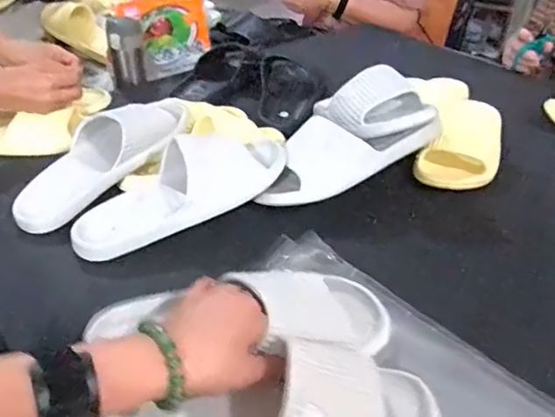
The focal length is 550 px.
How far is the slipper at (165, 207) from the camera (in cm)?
64.7
